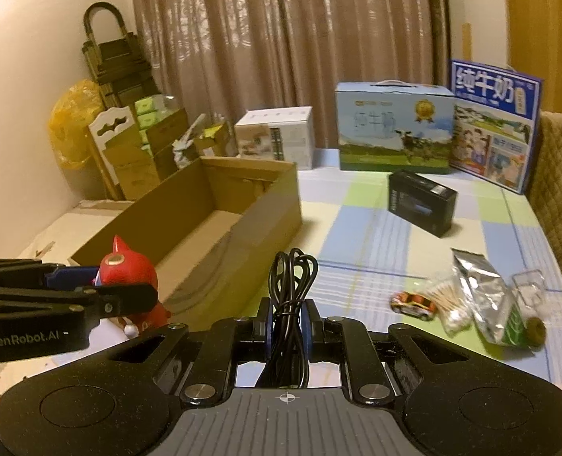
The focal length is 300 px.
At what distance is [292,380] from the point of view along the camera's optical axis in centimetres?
10.4

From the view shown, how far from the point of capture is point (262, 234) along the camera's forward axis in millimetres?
416

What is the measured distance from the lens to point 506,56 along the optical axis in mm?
479

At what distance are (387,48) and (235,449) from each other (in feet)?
5.230

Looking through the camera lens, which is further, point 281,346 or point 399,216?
point 399,216

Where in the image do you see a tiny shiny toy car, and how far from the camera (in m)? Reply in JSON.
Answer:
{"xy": [413, 303], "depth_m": 0.347}

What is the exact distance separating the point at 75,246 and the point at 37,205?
1.486 feet

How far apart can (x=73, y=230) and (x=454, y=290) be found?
1.556 meters

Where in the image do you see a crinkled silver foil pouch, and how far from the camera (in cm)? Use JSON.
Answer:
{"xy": [486, 289], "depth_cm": 32.3}

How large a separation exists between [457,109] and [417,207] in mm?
312

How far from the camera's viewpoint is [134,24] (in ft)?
5.029

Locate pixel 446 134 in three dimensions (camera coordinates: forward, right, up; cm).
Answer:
(57.1, 37.2, 21.5)

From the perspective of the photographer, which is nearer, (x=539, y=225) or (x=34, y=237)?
(x=539, y=225)

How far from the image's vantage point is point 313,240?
20.27 inches

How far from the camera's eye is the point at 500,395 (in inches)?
1.74

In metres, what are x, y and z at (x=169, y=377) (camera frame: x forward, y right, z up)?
(0.064, -0.028, -0.037)

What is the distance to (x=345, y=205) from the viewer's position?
0.587 meters

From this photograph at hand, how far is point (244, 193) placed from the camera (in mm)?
562

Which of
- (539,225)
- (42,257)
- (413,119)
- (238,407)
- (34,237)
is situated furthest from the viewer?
(34,237)
